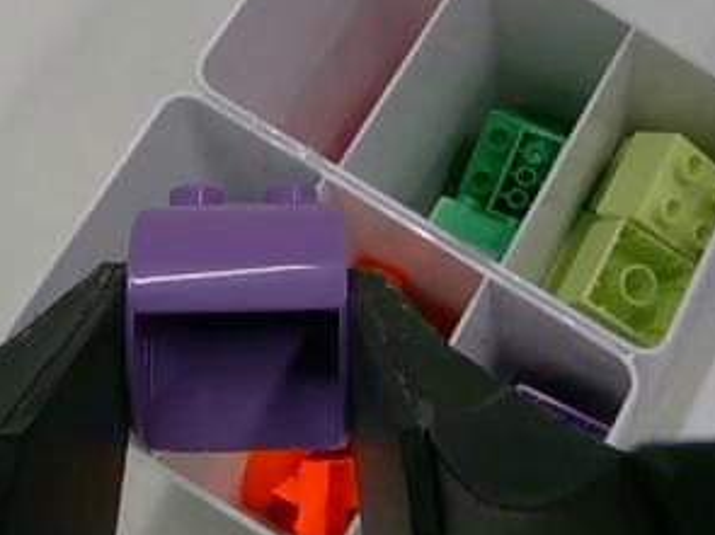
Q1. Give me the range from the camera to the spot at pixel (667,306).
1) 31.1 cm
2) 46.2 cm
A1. 1) 31.1 cm

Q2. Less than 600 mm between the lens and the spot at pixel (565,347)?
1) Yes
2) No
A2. 1) Yes

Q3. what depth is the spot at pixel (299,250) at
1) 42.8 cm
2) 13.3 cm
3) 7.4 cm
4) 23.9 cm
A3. 2) 13.3 cm

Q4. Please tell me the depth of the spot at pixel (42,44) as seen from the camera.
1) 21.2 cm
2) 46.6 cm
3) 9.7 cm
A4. 2) 46.6 cm

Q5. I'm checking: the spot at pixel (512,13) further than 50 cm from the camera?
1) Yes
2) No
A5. 2) No

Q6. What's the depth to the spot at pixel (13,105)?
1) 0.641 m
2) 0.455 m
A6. 2) 0.455 m

